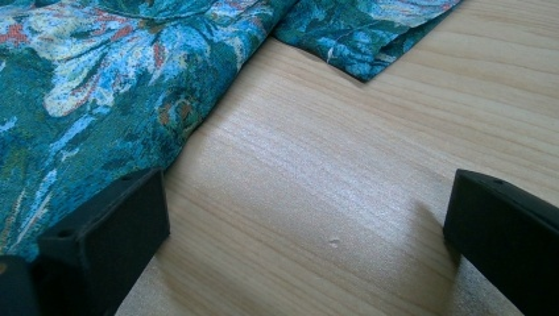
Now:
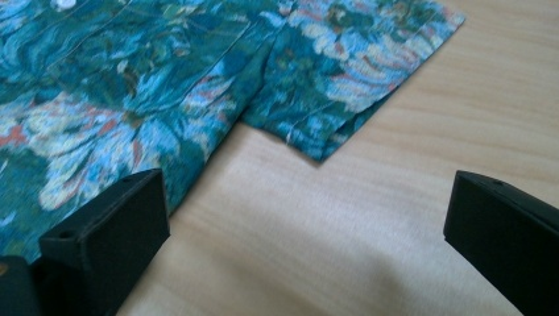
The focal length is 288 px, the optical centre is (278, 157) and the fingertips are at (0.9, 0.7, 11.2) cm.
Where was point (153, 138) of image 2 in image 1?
[178, 40]
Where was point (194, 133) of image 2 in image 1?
[225, 37]
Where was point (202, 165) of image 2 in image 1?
[234, 73]
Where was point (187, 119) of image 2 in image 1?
[216, 26]
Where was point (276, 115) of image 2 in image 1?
[314, 32]
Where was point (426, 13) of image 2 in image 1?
out of view
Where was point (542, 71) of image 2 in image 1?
out of view
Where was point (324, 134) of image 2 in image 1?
[374, 48]
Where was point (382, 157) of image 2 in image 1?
[437, 80]
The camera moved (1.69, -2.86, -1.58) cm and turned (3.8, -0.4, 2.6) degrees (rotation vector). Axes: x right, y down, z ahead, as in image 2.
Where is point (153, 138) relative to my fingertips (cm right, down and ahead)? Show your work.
Match in image 1: (178, 40)
Lens distortion: small
Corrected for the turn = (178, 40) rotated by (-3.8, 0.4, -2.6) degrees = (178, 66)
Shift in y = 66 − 138 = -72 px
Pixels from centre = 66 − 157 = -91 px
Depth = (focal length × move down − pixels from centre × move ahead) / shift = (288 × (-2.86) − (-91) × (-1.58)) / (-72) = (-823.68 − 143.78) / (-72) = -967.46 / (-72) = 13.4 cm
Right of the camera = (x − centre x) × depth / focal length = (153 − 278) × 13.4 / 288 = -5.8 cm
Down from the camera = (y − centre y) × depth / focal length = (138 − 157) × 13.4 / 288 = -0.9 cm
From the fingertips = (right, down, depth) − fingertips = (-5.8, -0.9, 13.4) − (0.9, 0.7, 11.2) = (-6.7, -1.6, 2.2) cm
If I closed now, would that point be between the fingertips? no
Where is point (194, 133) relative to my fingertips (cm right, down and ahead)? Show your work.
Match in image 1: (225, 37)
Lens distortion: small
Corrected for the turn = (225, 37) rotated by (-3.8, 0.4, -2.6) degrees = (224, 61)
Shift in y = 61 − 133 = -72 px
Pixels from centre = 61 − 157 = -96 px
Depth = (focal length × move down − pixels from centre × move ahead) / shift = (288 × (-2.86) − (-96) × (-1.58)) / (-72) = (-823.68 − 151.68) / (-72) = -975.36 / (-72) = 13.5 cm
Right of the camera = (x − centre x) × depth / focal length = (194 − 278) × 13.5 / 288 = -3.9 cm
Down from the camera = (y − centre y) × depth / focal length = (133 − 157) × 13.5 / 288 = -1.1 cm
From the fingertips = (right, down, depth) − fingertips = (-3.9, -1.1, 13.5) − (0.9, 0.7, 11.2) = (-4.8, -1.8, 2.3) cm
If I closed now, would that point be between the fingertips? no
